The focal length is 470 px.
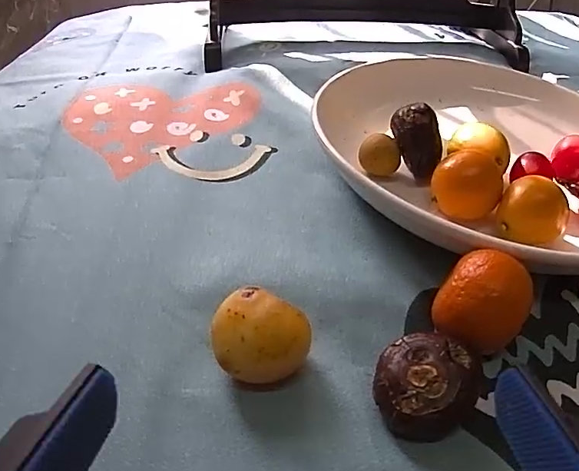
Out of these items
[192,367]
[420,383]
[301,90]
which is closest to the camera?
[420,383]

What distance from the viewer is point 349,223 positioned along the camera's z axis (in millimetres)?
260

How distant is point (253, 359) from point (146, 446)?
55 millimetres

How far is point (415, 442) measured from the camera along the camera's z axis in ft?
0.542

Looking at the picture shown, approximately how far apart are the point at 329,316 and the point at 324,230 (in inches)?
2.37

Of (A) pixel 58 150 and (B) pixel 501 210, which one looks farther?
(A) pixel 58 150

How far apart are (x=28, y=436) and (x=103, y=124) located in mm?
294

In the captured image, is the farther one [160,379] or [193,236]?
[193,236]

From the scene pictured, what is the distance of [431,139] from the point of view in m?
0.259

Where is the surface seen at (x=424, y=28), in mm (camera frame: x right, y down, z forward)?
(178, -276, 568)

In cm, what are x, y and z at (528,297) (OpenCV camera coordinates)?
(10.1, 2.7, 18.1)

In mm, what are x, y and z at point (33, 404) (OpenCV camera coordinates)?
(-109, 71, 170)

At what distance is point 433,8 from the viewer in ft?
1.616

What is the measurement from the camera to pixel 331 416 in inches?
6.90

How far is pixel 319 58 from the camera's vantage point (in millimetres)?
434

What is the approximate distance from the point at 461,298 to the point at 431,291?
0.136 feet

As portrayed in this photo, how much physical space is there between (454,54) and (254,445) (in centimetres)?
45.6

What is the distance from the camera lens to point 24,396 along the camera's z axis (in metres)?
0.172

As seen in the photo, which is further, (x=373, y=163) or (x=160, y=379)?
(x=373, y=163)

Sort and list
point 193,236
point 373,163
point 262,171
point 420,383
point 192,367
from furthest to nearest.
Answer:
point 262,171 → point 373,163 → point 193,236 → point 192,367 → point 420,383

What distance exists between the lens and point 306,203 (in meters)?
0.274

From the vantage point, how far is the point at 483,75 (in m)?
0.377

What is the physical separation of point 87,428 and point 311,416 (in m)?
0.102
